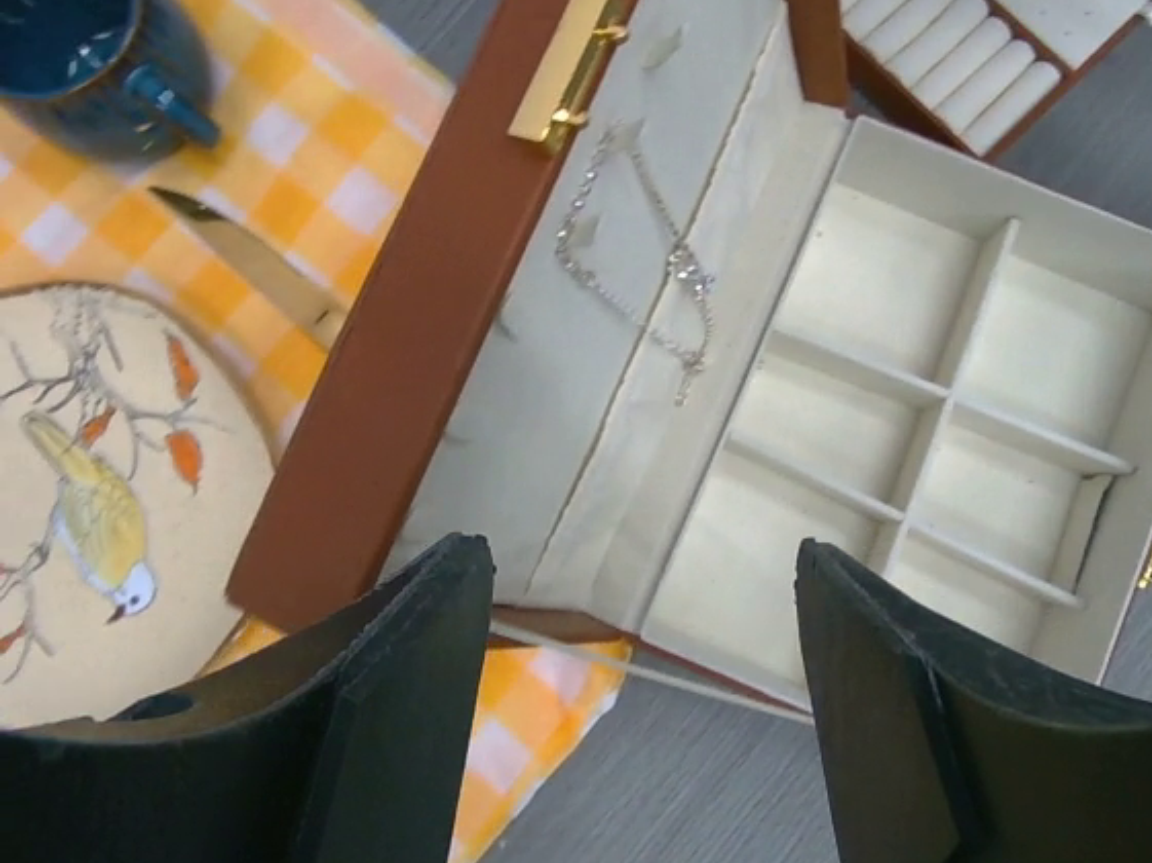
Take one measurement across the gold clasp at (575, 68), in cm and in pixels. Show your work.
Actual span ≈ 1.1 cm
Edges: (544, 55), (597, 78)
Apparent span = √((597 − 544)² + (78 − 55)²) = 58 px
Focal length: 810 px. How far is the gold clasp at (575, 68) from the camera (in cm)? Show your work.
Distance = focal length × actual span ÷ apparent span = 810 × 1.1 ÷ 58 = 15.4 cm
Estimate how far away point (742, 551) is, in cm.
35.6
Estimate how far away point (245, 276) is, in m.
0.372
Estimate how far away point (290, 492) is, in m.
0.149
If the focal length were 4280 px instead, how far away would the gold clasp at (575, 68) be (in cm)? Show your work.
Distance = focal length × actual span ÷ apparent span = 4280 × 1.1 ÷ 58 = 81.2 cm
